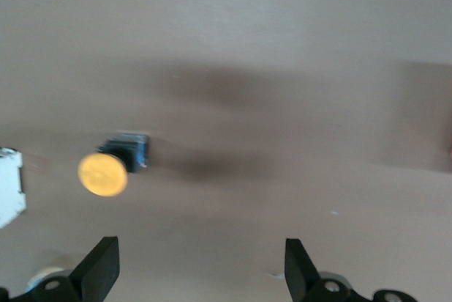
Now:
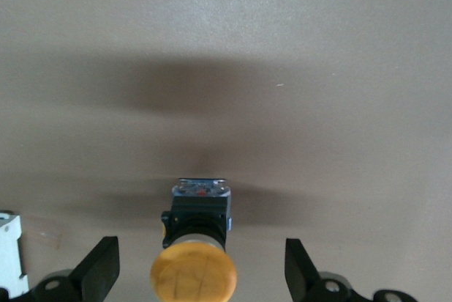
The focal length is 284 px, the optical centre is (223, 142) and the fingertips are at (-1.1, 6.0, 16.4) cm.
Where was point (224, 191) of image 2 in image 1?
[141, 140]
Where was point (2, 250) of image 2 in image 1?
[8, 170]
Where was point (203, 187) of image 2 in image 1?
[129, 137]
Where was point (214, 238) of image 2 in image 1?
[119, 158]
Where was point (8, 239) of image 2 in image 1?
[13, 165]
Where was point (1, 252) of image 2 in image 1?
[7, 171]
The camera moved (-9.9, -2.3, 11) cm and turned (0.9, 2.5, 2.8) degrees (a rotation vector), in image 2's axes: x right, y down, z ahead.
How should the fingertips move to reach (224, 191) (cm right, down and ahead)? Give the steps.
In image 1: (141, 140)
Lens distortion: small
With the camera's turn undone = (141, 140) rotated by (-0.9, -2.5, -2.8) degrees = (127, 149)
Parallax in x = 127 - 224 = -97 px
Pixels from centre = 127 - 223 = -96 px
Depth = (focal length * move right - pixels from centre * move ahead) / parallax = (284 * (-9.9) - (-96) * 11) / (-97) = (-2811.6 - (-1056)) / (-97) = -1755.6 / (-97) = 18.1 cm
Right of the camera = (x - centre x) * depth / focal length = (224 - 223) * 18.1 / 284 = 0.1 cm
Down from the camera = (y - centre y) * depth / focal length = (191 - 142) * 18.1 / 284 = 3.1 cm
From the fingertips = (right, down, depth) - fingertips = (0.1, 3.1, 18.1) - (-1.1, 6.0, 16.4) = (1.2, -2.9, 1.7) cm
Between the fingers? no
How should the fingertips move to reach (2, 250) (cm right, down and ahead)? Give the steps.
In image 1: (8, 170)
Lens distortion: small
With the camera's turn undone = (8, 170) rotated by (-0.9, -2.5, -2.8) degrees = (-11, 187)
Parallax in y = 187 - 250 = -63 px
Pixels from centre = 187 - 142 = 45 px
Depth = (focal length * move down - pixels from centre * move ahead) / parallax = (284 * (-2.3) - 45 * 11) / (-63) = (-653.2 - 495) / (-63) = -1148.2 / (-63) = 18.2 cm
Right of the camera ≈ -14.3 cm
Down from the camera ≈ 7.0 cm
From the fingertips = (right, down, depth) - fingertips = (-14.3, 7.0, 18.2) - (-1.1, 6.0, 16.4) = (-13.2, 1.0, 1.8) cm
Between the fingers? no
